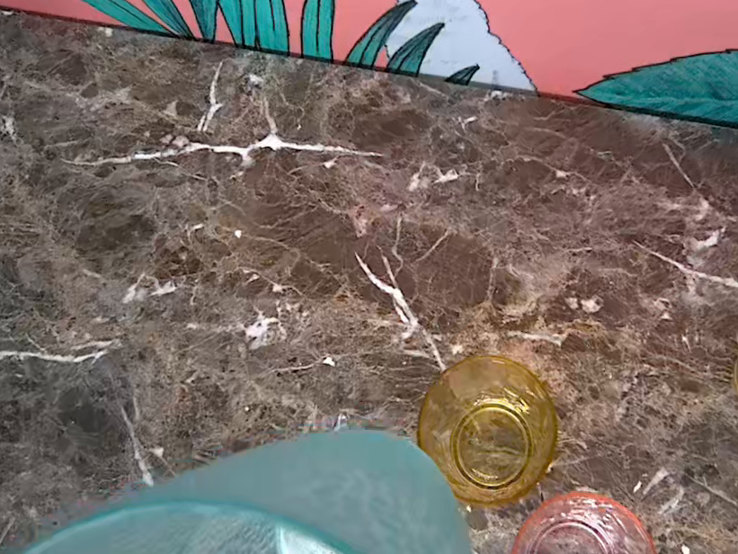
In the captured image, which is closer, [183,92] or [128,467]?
[128,467]

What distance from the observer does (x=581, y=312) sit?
17.67 inches

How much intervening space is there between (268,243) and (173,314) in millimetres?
92

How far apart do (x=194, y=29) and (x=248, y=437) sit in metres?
0.37

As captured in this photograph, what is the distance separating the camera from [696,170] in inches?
18.30

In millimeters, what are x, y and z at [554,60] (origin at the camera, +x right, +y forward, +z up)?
(160, 502, 170)

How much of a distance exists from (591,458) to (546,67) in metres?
0.31

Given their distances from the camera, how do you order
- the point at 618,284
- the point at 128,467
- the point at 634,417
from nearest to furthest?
the point at 634,417
the point at 618,284
the point at 128,467

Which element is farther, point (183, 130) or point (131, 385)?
point (183, 130)

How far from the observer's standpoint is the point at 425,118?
53.9 cm

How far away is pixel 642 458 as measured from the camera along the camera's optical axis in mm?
403

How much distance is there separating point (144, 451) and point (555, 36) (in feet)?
1.45

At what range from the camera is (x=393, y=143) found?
21.17 inches

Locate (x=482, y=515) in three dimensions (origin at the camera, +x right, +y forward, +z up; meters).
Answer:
(0.083, 0.417, -0.159)

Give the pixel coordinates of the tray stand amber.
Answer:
(488, 426)

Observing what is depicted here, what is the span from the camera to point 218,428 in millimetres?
486

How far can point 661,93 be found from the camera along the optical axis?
48.9 cm

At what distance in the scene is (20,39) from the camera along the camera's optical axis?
669mm
